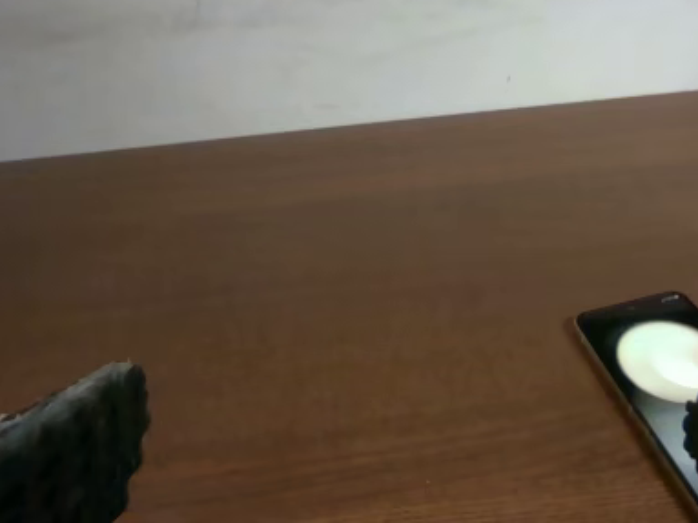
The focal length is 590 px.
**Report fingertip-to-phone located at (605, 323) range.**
269 millimeters

